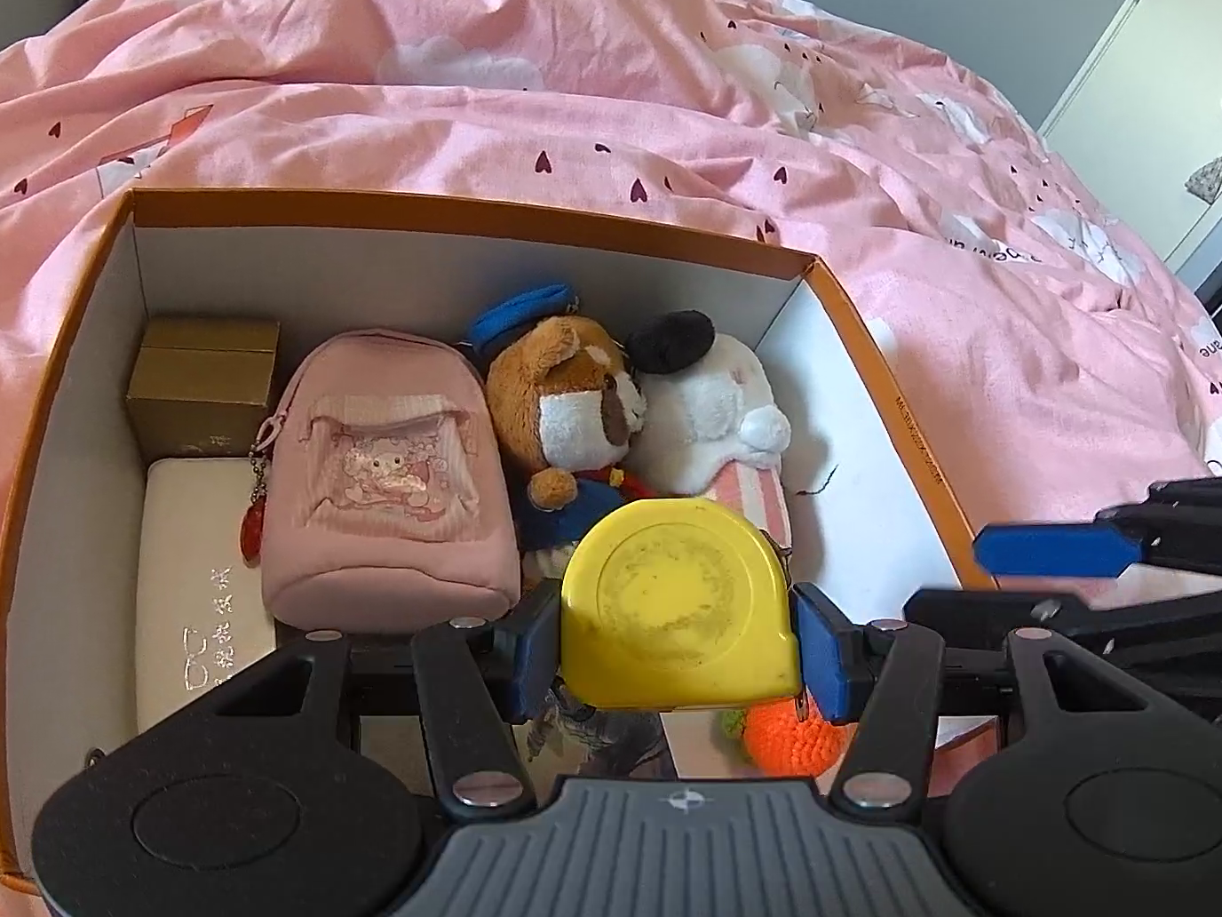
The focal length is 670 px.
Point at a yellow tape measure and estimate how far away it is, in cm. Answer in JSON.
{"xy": [678, 609], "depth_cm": 13.7}
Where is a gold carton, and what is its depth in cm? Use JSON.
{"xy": [203, 386], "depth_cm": 19.2}
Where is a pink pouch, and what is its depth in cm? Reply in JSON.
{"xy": [390, 484], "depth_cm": 20.8}
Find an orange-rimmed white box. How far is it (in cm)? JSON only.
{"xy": [896, 413], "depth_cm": 26.0}
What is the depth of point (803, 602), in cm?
13.3
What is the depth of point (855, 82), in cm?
80.5
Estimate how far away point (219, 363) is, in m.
0.200
